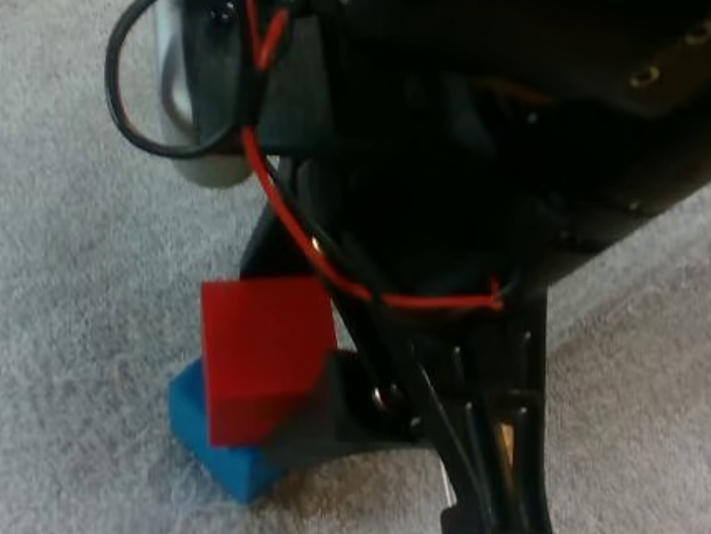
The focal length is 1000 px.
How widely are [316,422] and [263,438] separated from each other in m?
0.048

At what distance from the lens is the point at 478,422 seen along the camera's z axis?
0.229 metres

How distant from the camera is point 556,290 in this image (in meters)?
0.415

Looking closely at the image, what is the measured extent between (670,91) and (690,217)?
286 millimetres

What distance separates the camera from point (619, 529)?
36.4 centimetres

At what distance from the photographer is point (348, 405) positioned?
0.255m

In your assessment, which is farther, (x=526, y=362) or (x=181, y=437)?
(x=181, y=437)

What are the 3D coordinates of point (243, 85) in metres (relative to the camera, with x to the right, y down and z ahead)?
(-0.023, -0.037, 0.206)

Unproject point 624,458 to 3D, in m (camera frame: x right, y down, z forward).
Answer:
(0.100, 0.071, 0.378)

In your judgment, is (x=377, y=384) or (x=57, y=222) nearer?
(x=377, y=384)

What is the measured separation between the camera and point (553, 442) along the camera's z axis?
379 millimetres

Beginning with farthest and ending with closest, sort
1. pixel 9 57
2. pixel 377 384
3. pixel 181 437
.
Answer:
pixel 9 57
pixel 181 437
pixel 377 384

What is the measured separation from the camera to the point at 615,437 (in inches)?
15.07

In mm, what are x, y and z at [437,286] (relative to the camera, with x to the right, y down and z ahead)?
(19, 5, 228)

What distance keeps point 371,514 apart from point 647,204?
0.626 ft

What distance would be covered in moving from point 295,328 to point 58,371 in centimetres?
12.6

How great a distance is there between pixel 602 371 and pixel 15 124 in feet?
0.873

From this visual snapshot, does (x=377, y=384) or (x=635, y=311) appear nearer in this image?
(x=377, y=384)

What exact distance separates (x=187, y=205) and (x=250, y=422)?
14.7 cm

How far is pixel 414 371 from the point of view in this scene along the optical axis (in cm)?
23.3

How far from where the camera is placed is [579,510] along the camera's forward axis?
14.41 inches

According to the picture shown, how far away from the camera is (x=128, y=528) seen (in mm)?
346

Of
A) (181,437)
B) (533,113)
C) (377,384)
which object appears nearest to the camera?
(533,113)
